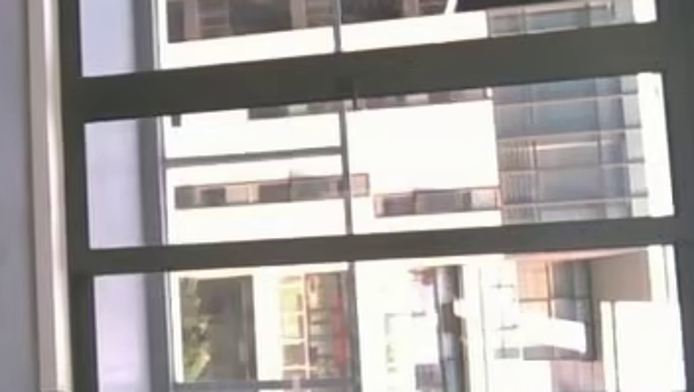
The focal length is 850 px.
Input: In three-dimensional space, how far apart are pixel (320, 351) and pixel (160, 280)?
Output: 49.7 cm
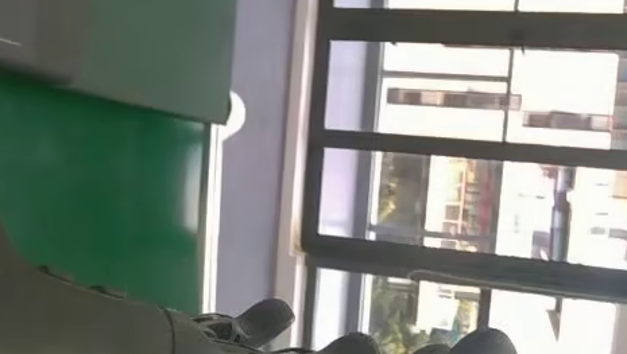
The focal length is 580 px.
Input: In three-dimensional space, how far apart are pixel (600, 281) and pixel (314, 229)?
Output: 116.1 cm
